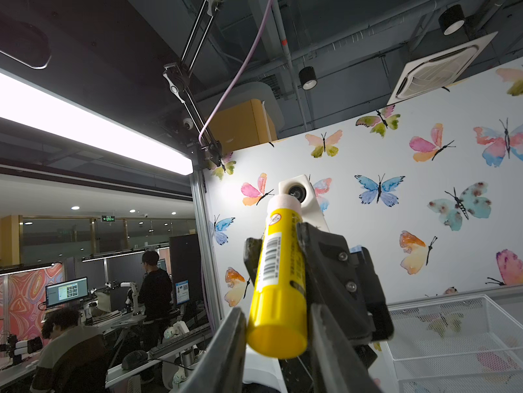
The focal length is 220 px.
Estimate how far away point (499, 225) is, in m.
0.574
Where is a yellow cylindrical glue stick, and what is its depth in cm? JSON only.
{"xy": [278, 318], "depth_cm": 8.1}
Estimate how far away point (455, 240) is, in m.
0.600
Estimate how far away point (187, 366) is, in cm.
74.2
